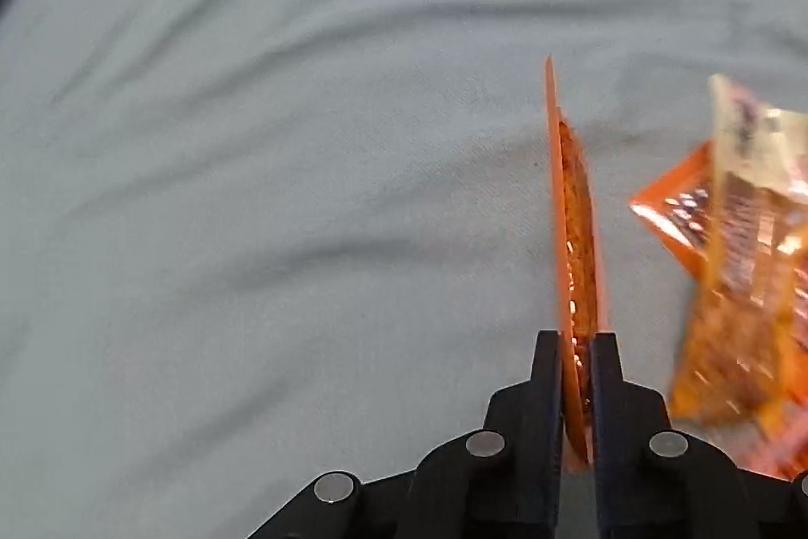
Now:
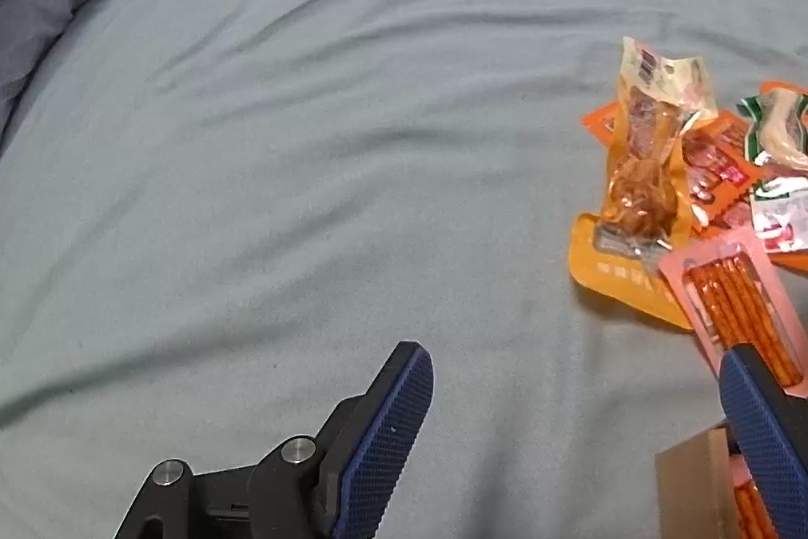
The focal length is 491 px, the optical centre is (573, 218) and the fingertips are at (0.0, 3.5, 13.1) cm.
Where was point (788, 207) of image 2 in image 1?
out of view
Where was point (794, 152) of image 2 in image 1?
out of view
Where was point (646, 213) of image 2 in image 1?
[739, 401]
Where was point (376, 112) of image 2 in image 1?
[300, 201]
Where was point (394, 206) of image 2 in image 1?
[341, 396]
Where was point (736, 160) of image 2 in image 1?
out of view
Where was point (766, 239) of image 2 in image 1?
out of view
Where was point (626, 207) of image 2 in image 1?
[710, 394]
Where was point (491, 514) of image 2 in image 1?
out of view
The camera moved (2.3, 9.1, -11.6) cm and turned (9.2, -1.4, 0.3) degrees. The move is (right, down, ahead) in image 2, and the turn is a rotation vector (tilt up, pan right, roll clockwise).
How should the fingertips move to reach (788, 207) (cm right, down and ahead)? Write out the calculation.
In image 1: out of view, so can't triangulate
Estimated depth ≈ 27.8 cm
Right of the camera ≈ 13.0 cm
Down from the camera ≈ -0.7 cm
Offset = (right, down, depth) - fingertips = (13.0, -0.7, 27.8) - (0.0, 3.5, 13.1) = (13.0, -4.2, 14.7) cm
Between the fingers? no
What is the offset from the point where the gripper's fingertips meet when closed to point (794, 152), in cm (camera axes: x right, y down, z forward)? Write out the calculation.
In image 1: out of view, so can't triangulate
Estimated depth ≈ 30.2 cm
Right of the camera ≈ 14.7 cm
Down from the camera ≈ -4.4 cm
Offset = (right, down, depth) - fingertips = (14.7, -4.4, 30.2) - (0.0, 3.5, 13.1) = (14.7, -7.9, 17.1) cm
Between the fingers? no
